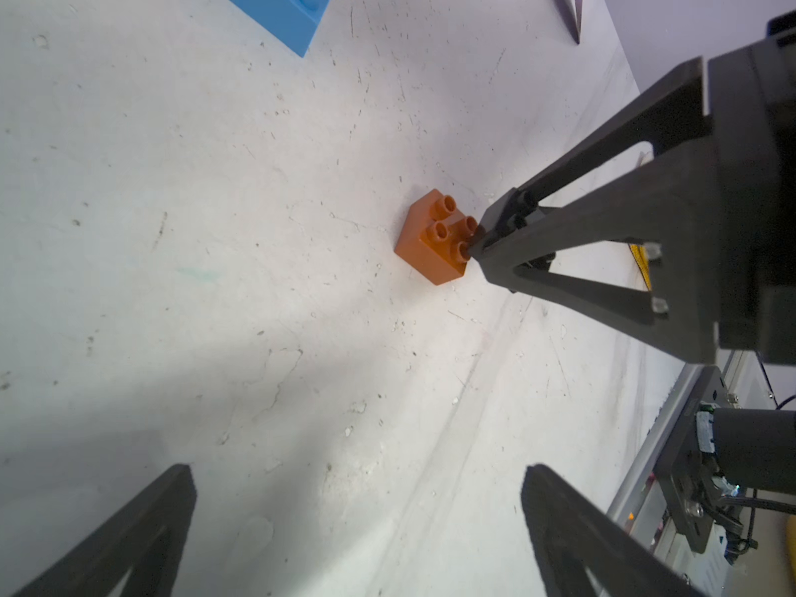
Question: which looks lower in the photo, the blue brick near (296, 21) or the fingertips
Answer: The fingertips

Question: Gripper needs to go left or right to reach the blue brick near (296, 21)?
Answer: Left

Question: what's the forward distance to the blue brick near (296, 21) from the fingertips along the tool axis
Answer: Approximately 4.8 inches

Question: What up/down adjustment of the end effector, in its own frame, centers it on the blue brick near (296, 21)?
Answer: Up 4.8 inches

